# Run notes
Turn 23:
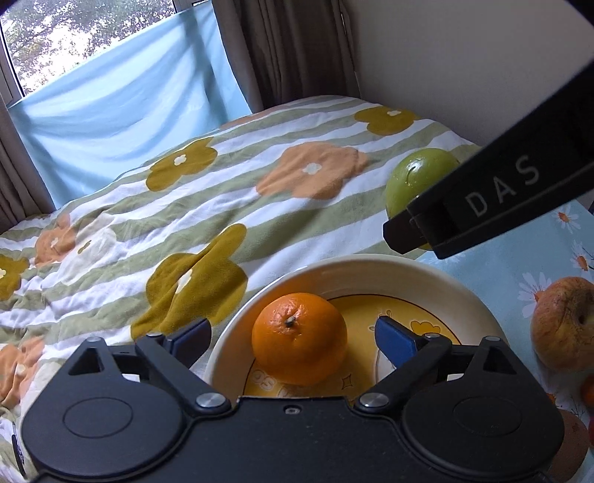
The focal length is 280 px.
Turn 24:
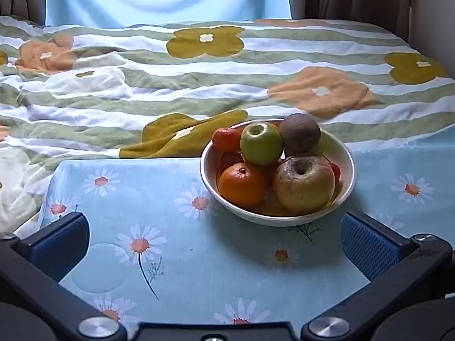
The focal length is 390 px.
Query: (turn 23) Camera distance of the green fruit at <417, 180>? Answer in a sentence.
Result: The depth of the green fruit at <417, 180> is 12.1 centimetres.
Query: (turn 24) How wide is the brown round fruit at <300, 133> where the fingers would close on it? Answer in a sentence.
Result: Width-wise, the brown round fruit at <300, 133> comes in at 4.7 centimetres.
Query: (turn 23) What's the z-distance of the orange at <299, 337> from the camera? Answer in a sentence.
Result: The estimated depth of the orange at <299, 337> from the camera is 15.1 centimetres.
